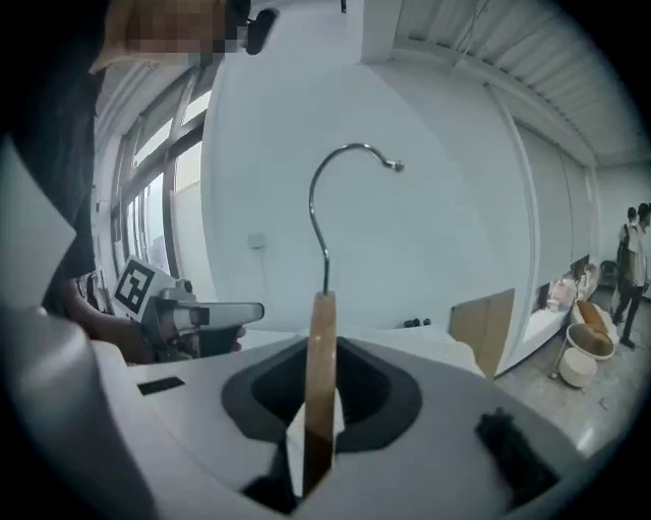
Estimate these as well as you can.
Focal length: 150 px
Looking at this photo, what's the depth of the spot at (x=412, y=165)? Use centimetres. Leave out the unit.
66.5

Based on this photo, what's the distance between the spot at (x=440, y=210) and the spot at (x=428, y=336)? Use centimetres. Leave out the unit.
62.7

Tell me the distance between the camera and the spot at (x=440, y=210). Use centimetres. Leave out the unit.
68.4

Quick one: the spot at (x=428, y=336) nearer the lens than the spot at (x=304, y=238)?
yep

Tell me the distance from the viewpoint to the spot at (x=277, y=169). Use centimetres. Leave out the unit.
74.8

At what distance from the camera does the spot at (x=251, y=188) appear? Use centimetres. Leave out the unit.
77.6

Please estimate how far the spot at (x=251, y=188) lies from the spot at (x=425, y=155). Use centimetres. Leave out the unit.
98.0

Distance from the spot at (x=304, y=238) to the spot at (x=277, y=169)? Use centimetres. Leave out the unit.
41.8

